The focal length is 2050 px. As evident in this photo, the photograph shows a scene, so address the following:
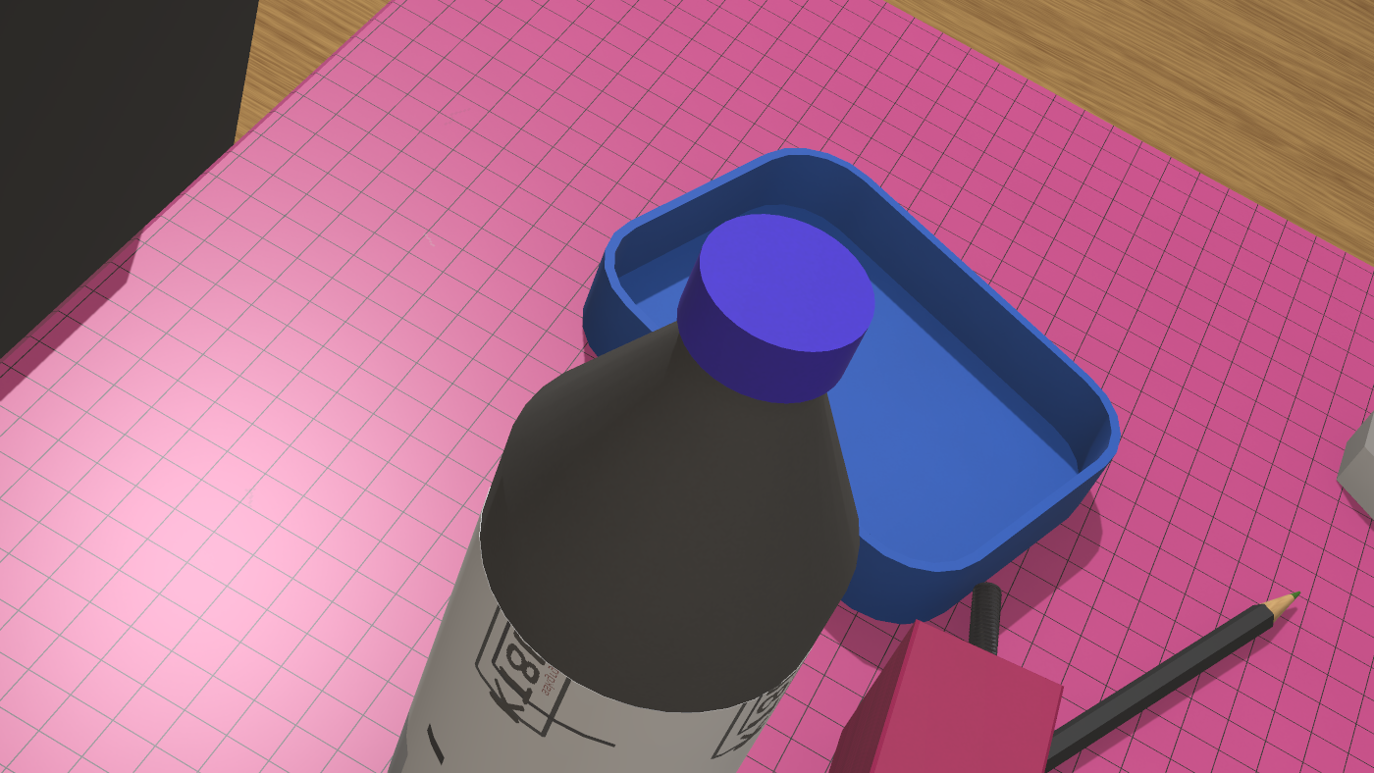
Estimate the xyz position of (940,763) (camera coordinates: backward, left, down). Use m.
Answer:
(-0.455, -0.056, 0.084)

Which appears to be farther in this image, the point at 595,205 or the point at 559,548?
the point at 595,205

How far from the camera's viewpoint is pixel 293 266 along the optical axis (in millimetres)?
566

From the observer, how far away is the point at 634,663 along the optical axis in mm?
357

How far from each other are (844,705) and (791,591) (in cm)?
17.6

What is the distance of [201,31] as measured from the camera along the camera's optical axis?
2.735ft

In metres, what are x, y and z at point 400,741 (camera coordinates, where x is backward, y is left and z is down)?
(-0.440, 0.061, 0.076)

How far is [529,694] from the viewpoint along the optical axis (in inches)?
14.75

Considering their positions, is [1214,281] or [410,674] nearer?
[410,674]

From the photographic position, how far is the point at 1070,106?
719 millimetres

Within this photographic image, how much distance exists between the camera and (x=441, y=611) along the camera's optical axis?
0.507 m

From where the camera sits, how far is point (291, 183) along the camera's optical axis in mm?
586

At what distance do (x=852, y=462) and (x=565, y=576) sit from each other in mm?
233

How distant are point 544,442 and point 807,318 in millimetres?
59

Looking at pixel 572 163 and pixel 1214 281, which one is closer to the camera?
pixel 572 163

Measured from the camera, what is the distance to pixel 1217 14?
2.129 meters

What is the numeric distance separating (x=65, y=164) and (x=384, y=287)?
0.872ft
